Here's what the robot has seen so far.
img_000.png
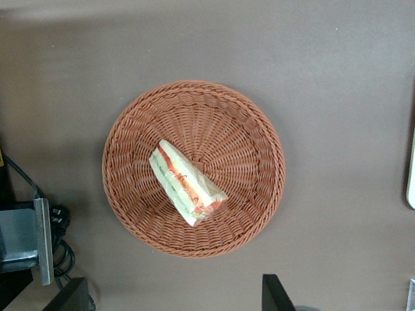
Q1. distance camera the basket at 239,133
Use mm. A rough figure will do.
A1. approximately 517 mm

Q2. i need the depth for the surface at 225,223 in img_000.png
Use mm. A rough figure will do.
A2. approximately 538 mm

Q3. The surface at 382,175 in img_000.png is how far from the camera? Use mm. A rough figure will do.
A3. approximately 527 mm

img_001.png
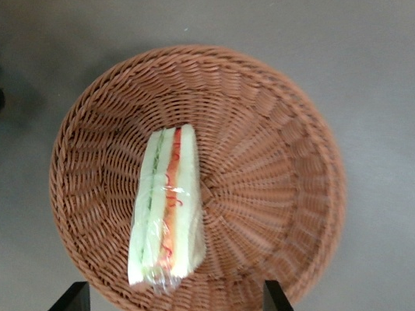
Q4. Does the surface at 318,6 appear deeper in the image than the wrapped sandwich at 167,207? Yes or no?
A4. yes

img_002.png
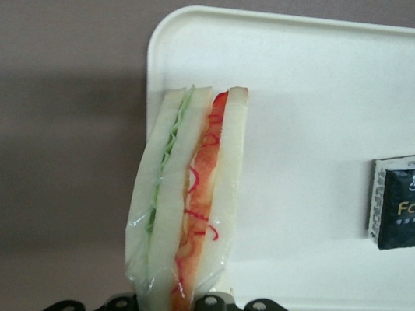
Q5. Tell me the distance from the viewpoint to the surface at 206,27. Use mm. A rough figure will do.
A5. approximately 218 mm

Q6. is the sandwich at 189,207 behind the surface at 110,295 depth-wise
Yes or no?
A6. no

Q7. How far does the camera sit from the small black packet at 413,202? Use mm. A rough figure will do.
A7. approximately 233 mm

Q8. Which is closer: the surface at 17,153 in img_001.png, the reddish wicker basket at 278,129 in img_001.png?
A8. the reddish wicker basket at 278,129 in img_001.png

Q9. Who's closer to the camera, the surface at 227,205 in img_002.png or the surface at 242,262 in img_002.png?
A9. the surface at 227,205 in img_002.png

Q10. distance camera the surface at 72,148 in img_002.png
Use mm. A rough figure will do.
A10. approximately 246 mm

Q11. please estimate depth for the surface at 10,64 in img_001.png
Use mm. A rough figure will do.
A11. approximately 357 mm

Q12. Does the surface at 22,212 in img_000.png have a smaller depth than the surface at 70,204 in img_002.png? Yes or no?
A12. no

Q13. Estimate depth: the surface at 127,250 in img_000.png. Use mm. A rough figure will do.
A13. approximately 575 mm

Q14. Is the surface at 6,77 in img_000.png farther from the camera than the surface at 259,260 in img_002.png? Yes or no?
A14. yes

